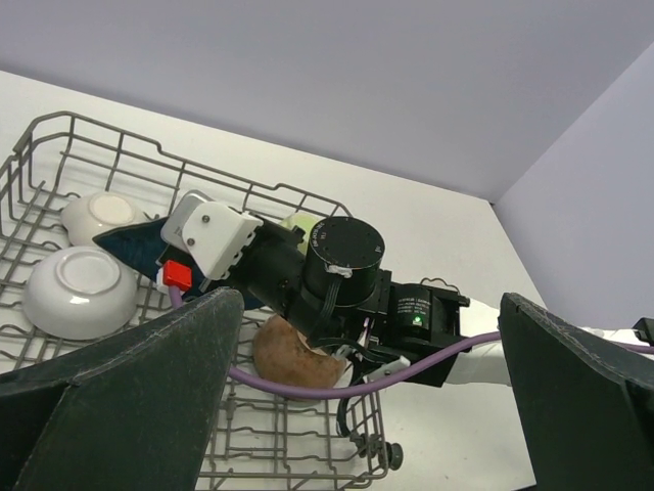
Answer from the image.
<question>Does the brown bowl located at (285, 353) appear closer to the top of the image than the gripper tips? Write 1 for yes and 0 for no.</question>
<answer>0.</answer>
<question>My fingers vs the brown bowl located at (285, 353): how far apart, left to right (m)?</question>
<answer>Left: 0.117 m.</answer>
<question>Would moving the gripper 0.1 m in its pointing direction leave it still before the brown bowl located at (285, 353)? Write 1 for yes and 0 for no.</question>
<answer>1</answer>
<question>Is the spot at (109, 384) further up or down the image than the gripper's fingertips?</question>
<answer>Down.</answer>
